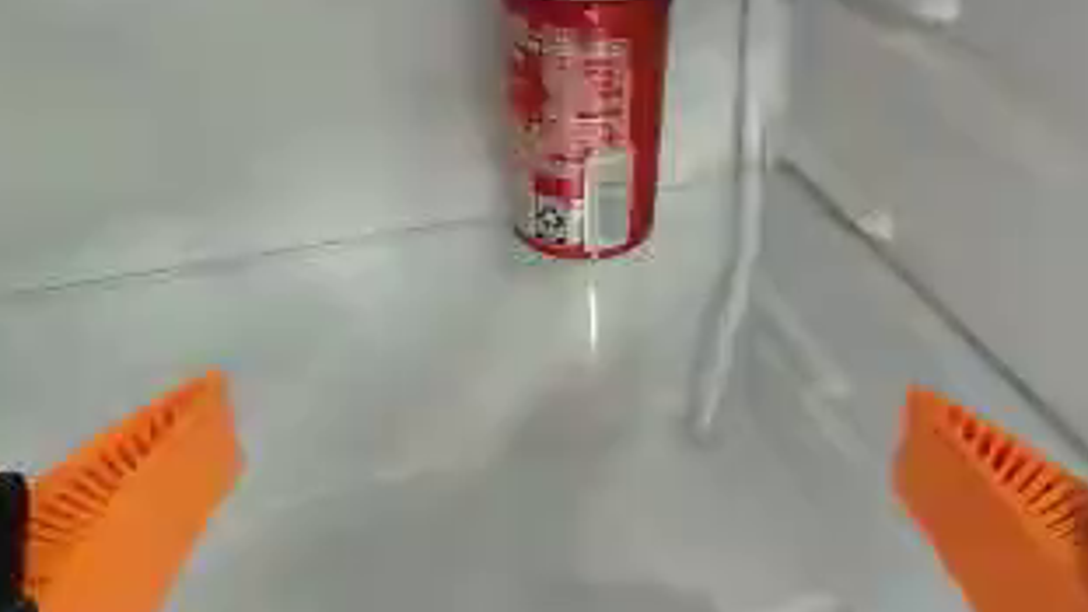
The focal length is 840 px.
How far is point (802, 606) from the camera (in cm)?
37.8
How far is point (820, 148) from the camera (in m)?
0.343
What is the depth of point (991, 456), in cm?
15.2
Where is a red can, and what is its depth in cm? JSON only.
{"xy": [585, 5], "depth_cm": 25.9}
